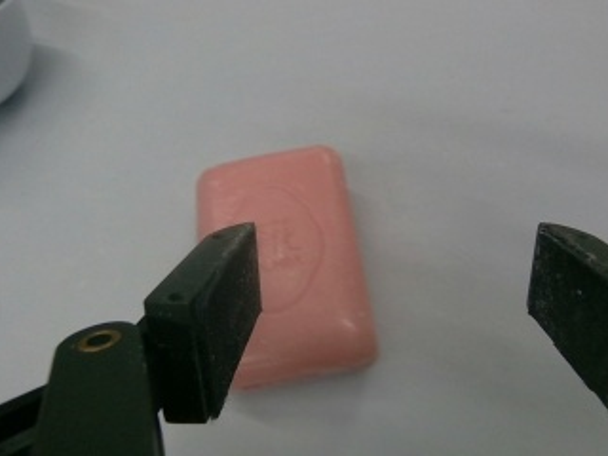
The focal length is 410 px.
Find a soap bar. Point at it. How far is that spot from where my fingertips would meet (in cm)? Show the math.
Where the fingertips would meet: pixel (394, 251), depth ~ 11.2 cm
Soap bar: pixel (280, 190), depth ~ 13.8 cm
Ahead = object depth - fingertip depth = 13.8 - 11.2 = 2.6 cm
Right of the fingertips ~ -3.6 cm
Down from the fingertips ~ -1.9 cm
Distance = sqrt(ahead**2 + right**2 + down**2) = sqrt(2.6**2 + (-3.6)**2 + (-1.9)**2) = 4.8 cm
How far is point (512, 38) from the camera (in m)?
0.192
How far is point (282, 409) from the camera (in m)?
0.132
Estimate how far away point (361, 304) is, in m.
0.123
